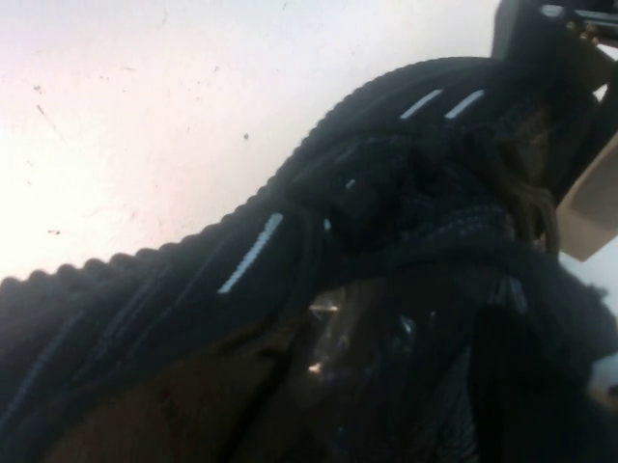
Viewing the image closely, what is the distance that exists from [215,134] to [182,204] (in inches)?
2.06

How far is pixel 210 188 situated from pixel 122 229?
63 millimetres

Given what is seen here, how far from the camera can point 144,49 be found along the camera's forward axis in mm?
362

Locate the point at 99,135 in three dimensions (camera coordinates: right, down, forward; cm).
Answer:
(-12.0, -6.1, 34.9)

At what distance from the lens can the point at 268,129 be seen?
1.329 feet

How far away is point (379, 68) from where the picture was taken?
1.487 ft

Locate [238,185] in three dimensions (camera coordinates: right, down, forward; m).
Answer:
(-0.042, -0.036, 0.394)

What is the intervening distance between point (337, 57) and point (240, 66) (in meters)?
0.08

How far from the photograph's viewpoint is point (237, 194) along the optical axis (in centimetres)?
39.3

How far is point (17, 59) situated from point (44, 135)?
4.4 cm

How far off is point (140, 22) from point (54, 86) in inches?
2.64

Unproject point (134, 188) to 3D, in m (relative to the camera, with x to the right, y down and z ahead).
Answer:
(-0.102, -0.031, 0.359)

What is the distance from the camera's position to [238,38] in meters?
0.39

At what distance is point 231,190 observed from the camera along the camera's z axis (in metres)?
0.39

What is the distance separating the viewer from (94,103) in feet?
1.14

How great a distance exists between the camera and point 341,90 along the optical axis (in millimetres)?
435

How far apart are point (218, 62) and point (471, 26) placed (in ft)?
0.79

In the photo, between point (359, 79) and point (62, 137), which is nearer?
point (62, 137)

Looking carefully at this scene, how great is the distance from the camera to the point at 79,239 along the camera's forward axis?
343 millimetres
